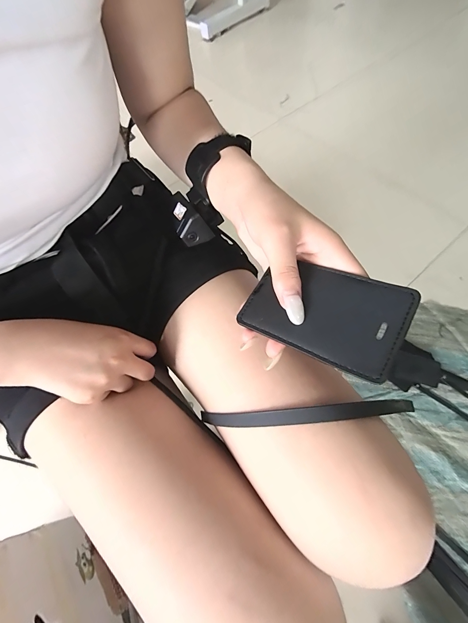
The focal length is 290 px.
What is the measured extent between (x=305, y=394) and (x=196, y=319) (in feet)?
0.440

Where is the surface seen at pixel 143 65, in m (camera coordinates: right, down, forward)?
(-0.080, -0.218, 0.257)

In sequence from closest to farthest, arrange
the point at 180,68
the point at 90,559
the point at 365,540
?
the point at 365,540 → the point at 180,68 → the point at 90,559

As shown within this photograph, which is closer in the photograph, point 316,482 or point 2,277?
point 316,482

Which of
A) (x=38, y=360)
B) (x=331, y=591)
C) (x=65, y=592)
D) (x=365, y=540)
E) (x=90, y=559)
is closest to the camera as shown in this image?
(x=365, y=540)

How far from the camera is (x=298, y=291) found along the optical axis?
0.187 metres

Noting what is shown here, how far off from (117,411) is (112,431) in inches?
0.83

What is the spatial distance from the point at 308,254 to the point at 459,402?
2.289 ft

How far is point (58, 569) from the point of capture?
401 mm

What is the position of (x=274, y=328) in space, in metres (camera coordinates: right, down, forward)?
(0.026, 0.011, 0.190)

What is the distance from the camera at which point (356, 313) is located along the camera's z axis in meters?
0.176

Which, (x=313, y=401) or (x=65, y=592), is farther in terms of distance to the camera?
(x=65, y=592)

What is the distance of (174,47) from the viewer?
0.261 m

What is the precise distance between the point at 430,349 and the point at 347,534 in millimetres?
709

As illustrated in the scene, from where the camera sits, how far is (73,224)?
0.941ft

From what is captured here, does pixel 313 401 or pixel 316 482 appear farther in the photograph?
pixel 313 401

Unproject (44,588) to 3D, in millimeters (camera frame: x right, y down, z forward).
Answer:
(-237, 346, 363)

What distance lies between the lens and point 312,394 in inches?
8.11

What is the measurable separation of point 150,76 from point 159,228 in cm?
13.9

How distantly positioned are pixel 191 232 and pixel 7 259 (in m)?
0.169

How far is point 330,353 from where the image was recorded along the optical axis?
173 millimetres

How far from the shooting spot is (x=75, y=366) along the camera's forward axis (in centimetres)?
24.3

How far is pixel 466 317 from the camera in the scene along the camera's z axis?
0.767 meters
